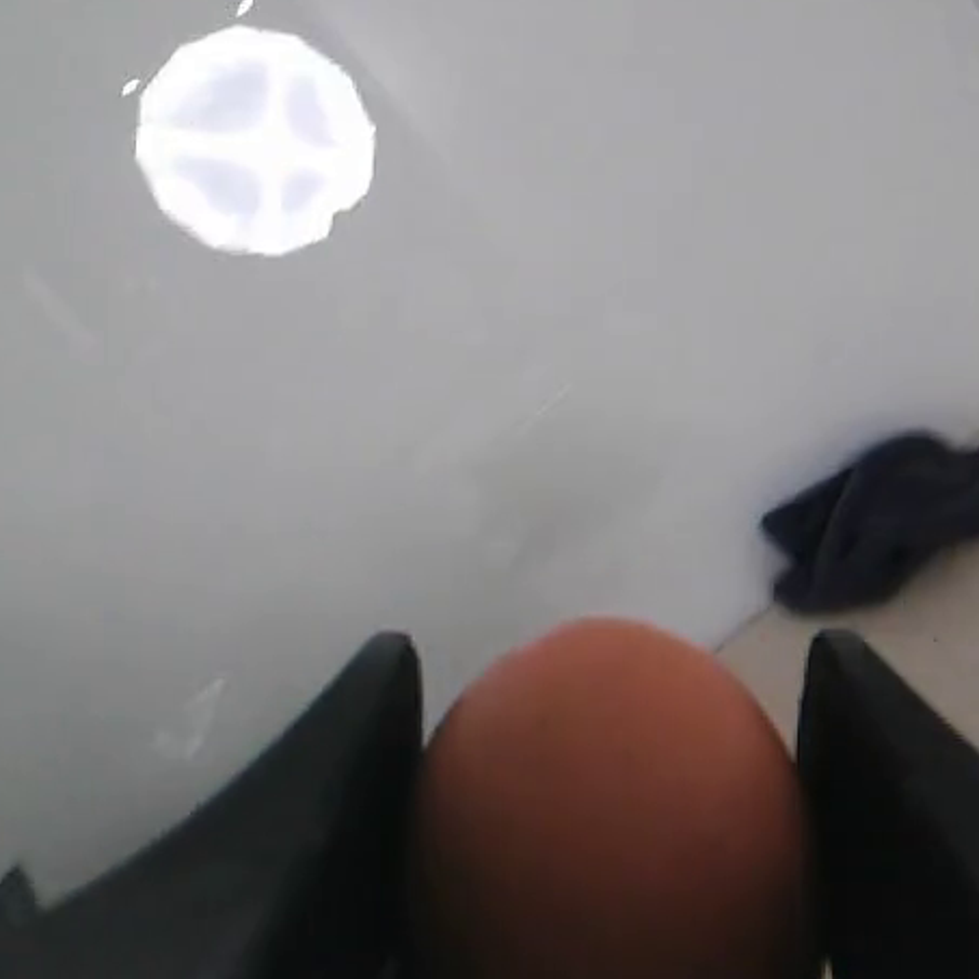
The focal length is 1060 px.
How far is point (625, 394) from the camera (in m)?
0.718
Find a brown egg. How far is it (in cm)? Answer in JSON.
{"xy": [610, 835], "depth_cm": 8.8}
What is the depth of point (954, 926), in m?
0.075
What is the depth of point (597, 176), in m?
0.685
